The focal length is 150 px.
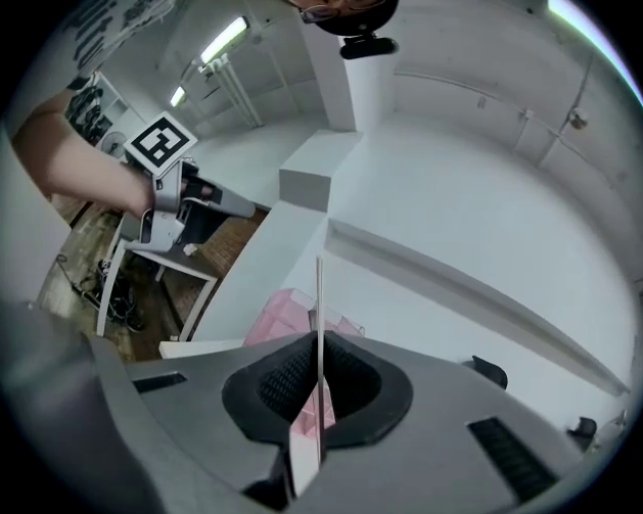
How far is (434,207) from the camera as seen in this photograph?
2.472 feet

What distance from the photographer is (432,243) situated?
2.251 feet

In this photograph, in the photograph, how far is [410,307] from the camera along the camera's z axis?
74.4 centimetres

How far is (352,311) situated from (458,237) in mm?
706

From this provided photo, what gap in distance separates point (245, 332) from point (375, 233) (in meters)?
0.877

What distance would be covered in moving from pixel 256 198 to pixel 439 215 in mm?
1348

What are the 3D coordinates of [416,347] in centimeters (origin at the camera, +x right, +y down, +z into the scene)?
(49.1, 47.3, 65.8)

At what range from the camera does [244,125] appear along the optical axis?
2.390m

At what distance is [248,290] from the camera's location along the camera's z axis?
827mm

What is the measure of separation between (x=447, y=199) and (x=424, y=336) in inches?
31.56

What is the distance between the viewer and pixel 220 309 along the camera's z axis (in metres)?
0.839

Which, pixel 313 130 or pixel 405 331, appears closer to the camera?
pixel 405 331

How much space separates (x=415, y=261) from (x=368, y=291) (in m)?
0.315

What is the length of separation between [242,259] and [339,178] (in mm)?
778

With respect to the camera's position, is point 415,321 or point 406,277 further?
point 406,277

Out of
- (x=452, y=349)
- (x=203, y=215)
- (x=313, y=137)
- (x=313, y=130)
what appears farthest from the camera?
(x=313, y=130)

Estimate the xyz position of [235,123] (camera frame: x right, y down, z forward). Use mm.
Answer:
(-1854, -2879, 2430)

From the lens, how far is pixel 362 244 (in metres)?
0.950

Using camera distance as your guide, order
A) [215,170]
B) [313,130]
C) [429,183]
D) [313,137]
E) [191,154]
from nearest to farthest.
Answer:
[429,183] → [313,137] → [313,130] → [215,170] → [191,154]

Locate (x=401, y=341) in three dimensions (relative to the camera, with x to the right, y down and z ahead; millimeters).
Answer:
(413, 442, 691)

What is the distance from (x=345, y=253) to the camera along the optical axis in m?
0.959

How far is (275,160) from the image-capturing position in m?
1.397

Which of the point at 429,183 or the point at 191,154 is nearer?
the point at 429,183
